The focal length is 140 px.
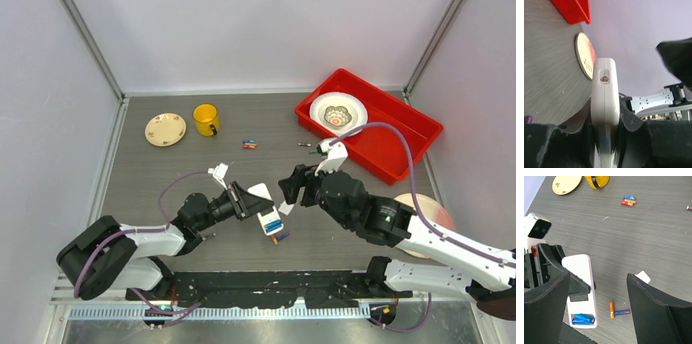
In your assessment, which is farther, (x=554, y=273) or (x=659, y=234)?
(x=659, y=234)

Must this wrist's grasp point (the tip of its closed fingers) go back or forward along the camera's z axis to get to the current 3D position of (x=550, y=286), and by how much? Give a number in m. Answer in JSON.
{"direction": "back", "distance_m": 0.049}

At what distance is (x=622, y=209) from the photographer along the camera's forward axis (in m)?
0.474

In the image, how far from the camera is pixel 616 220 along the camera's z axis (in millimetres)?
469

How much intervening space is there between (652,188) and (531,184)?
593 millimetres

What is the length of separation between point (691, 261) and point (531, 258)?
37.1 cm

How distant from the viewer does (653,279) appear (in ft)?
1.235

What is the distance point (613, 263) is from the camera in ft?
1.393

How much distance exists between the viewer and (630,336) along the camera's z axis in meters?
0.351

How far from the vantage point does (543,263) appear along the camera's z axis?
232 mm

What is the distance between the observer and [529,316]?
6.5cm

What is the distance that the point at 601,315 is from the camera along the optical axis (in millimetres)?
389

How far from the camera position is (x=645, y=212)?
445 millimetres

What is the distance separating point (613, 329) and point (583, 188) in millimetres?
537

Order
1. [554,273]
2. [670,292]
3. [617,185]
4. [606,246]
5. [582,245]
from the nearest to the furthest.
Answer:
[554,273] → [670,292] → [606,246] → [582,245] → [617,185]

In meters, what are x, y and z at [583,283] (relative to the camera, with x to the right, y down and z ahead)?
(-0.041, 0.040, 0.231)

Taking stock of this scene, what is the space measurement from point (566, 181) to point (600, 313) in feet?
1.884

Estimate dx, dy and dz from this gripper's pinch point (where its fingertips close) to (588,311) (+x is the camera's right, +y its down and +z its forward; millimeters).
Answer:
(-22, 73, 89)

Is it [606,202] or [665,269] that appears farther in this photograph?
[606,202]

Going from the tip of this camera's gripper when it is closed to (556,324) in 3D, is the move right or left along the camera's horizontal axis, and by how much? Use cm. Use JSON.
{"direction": "left", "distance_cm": 3.0}

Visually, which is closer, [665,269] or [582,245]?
[665,269]

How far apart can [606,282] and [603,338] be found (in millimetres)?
152

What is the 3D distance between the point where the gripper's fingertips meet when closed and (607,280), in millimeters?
269

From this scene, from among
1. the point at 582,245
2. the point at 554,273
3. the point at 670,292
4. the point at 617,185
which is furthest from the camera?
the point at 617,185

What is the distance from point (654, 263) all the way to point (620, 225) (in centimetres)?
16.7

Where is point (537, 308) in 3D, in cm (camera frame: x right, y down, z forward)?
(-3.9, 2.6, 7.2)

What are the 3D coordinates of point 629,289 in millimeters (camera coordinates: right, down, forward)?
(21, 29, 139)
